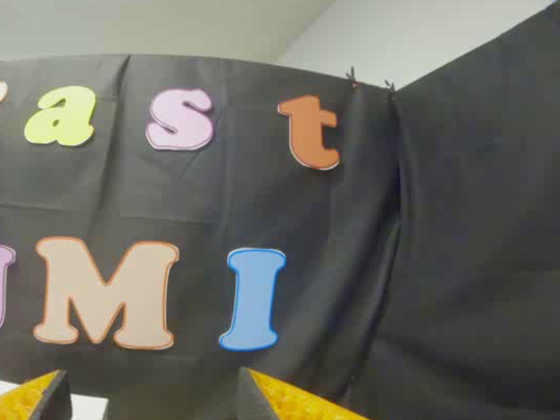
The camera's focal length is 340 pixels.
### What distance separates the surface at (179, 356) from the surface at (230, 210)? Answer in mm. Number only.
445

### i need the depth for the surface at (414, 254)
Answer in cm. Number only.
92.9

